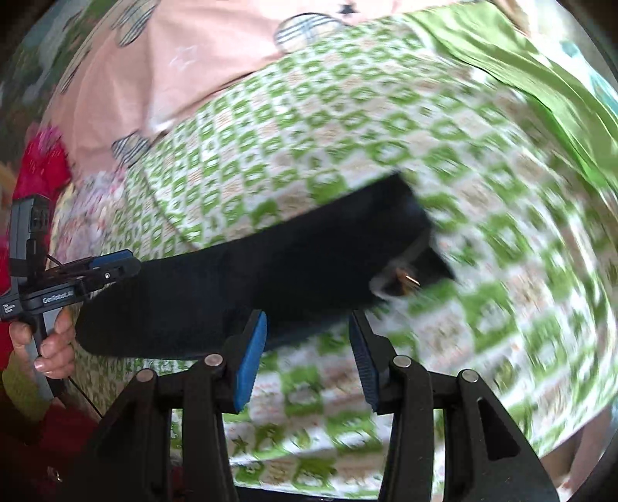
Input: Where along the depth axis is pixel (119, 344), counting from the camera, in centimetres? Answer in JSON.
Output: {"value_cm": 29.5}
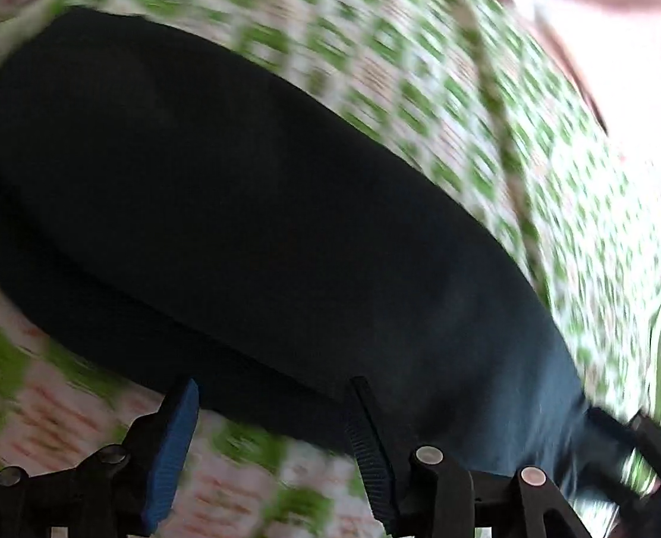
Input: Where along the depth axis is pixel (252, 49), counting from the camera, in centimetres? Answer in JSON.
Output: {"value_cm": 19.7}
